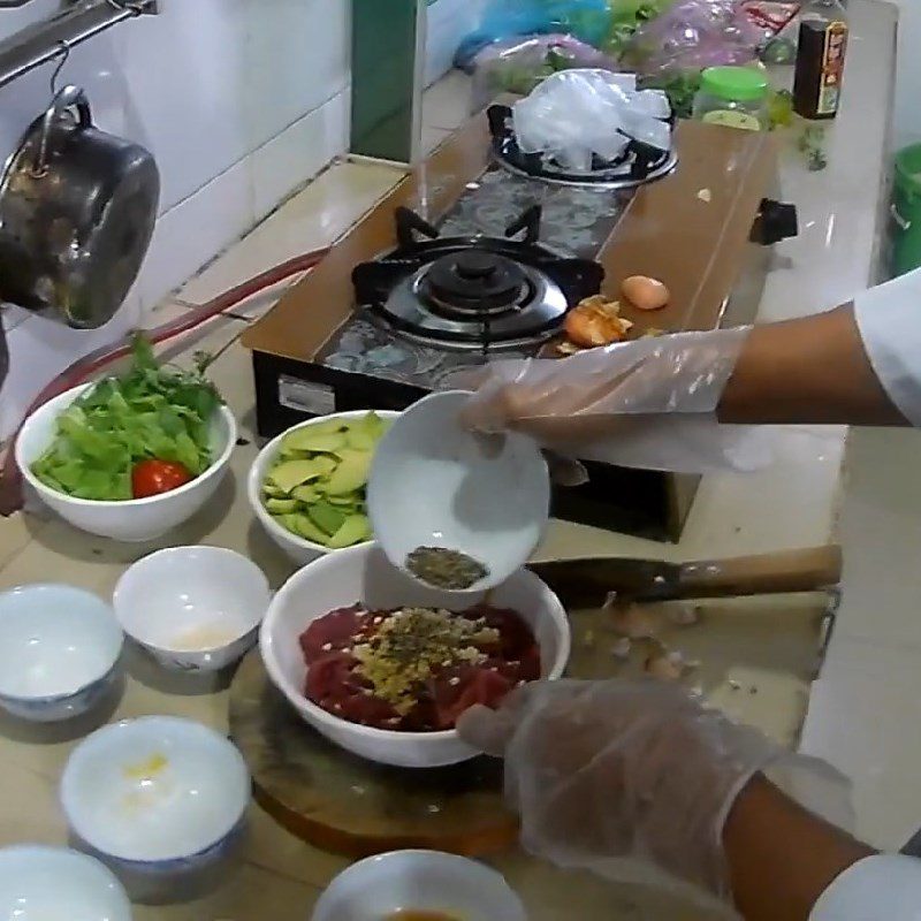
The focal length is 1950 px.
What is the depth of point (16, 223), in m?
1.277
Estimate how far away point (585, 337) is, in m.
1.474
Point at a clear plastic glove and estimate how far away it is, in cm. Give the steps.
Pixel: (630, 778)
Edge pixels: (461, 733), (837, 816)
Span in the image = √((837 − 461)² + (816 − 733)²) = 385 px
Physical span ≈ 22.0 cm
Distance from the camera = focal length × physical span / span in the image = 1950 × 22.0 / 385 = 111.4 cm
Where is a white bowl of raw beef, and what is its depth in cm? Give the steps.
Pixel: (383, 596)
Edge pixels: (259, 647), (568, 638)
Span in the image = √((568 − 259)² + (647 − 638)²) = 309 px
Physical span ≈ 20.6 cm
Distance from the camera = focal length × physical span / span in the image = 1950 × 20.6 / 309 = 130.0 cm
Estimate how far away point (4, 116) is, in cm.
137.8
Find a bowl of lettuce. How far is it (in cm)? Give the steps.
Pixel: (129, 449)
Edge pixels: (25, 479), (233, 419)
Span in the image = √((233 − 25)² + (479 − 419)²) = 216 px
Physical span ≈ 15.6 cm
Distance from the camera = focal length × physical span / span in the image = 1950 × 15.6 / 216 = 140.8 cm
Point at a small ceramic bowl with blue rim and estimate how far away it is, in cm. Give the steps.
Pixel: (157, 794)
Edge pixels: (60, 788), (249, 801)
Span in the image = √((249 − 60)² + (801 − 788)²) = 189 px
Physical span ≈ 11.8 cm
Distance from the camera = focal length × physical span / span in the image = 1950 × 11.8 / 189 = 121.7 cm
